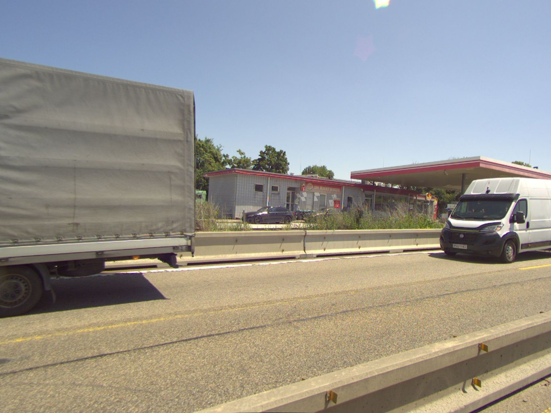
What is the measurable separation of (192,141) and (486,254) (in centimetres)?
1079

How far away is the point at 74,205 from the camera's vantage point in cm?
469

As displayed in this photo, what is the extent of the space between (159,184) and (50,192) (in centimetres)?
143

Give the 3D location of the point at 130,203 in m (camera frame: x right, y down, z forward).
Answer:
(-2.17, -0.04, 5.05)

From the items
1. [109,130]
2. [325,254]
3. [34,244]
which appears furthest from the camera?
[325,254]

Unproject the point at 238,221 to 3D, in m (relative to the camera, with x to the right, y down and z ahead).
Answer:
(-1.17, 0.45, 10.59)

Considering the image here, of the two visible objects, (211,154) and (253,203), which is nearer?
(211,154)

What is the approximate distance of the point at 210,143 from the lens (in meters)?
5.65

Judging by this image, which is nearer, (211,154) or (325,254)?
(211,154)

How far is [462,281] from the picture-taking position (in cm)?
717

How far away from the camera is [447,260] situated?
10.1m

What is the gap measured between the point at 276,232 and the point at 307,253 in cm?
128

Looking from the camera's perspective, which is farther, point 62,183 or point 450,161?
point 450,161

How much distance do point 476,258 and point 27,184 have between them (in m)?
11.4

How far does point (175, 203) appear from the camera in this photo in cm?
539

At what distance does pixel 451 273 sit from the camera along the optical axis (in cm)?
806

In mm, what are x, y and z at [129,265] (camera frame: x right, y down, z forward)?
(-2525, 978, 5848)

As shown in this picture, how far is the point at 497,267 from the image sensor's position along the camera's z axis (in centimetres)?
906

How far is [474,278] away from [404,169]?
27.5 meters

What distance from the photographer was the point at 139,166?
509 cm

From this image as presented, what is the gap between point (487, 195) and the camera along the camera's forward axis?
11.7m

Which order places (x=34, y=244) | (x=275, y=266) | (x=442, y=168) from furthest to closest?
1. (x=442, y=168)
2. (x=275, y=266)
3. (x=34, y=244)

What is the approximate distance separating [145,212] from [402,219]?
34.2 feet
